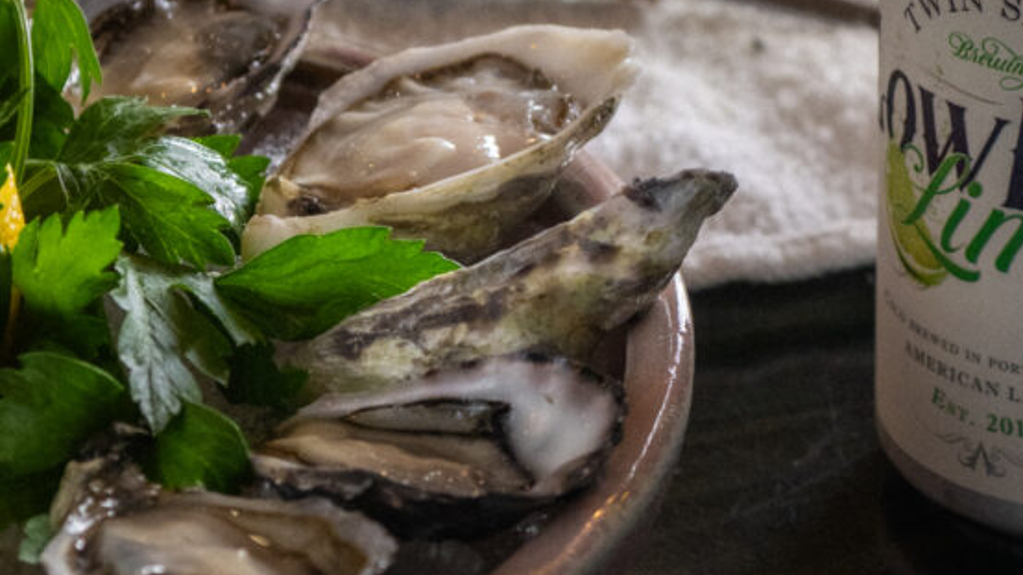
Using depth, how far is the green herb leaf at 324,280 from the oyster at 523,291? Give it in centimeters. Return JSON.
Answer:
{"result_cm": 2.9}
